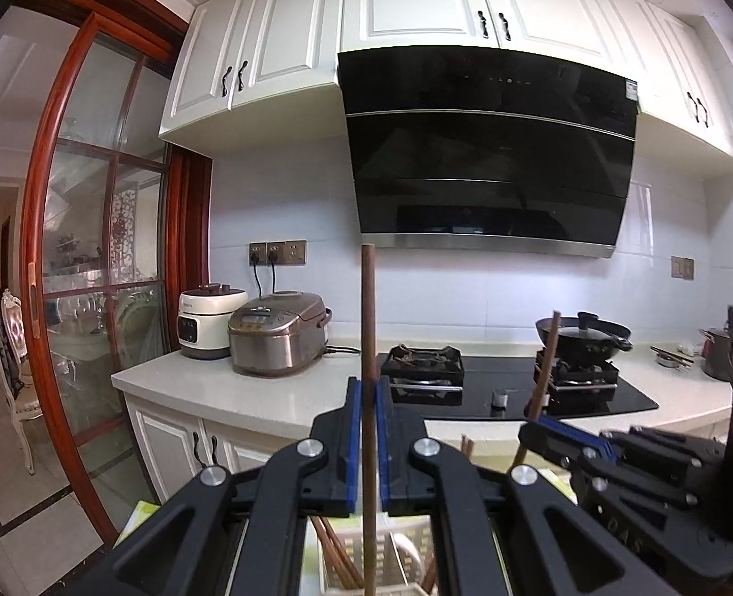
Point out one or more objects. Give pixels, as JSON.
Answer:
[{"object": "brown chopstick", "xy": [369, 331]}]

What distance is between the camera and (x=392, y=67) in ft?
2.228

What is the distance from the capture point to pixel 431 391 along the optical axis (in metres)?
0.740

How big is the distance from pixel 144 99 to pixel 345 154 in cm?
92.8

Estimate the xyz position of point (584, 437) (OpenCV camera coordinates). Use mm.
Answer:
(114, 71, 122)

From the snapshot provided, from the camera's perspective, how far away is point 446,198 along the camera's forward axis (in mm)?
886

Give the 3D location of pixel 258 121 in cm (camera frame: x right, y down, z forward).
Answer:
(-37.5, -61.6, 92.4)

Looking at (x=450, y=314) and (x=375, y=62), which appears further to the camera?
(x=450, y=314)

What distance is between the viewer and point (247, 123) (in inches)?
36.41

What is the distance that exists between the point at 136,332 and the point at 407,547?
4.159ft

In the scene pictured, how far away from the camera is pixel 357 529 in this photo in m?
0.258

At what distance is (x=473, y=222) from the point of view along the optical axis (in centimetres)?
91.6

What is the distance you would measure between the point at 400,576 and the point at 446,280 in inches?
37.93

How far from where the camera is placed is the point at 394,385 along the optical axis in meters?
0.764

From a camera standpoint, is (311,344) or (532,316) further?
(532,316)

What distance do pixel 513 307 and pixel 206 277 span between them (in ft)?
4.159

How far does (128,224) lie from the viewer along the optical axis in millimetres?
949

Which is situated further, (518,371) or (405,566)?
(518,371)
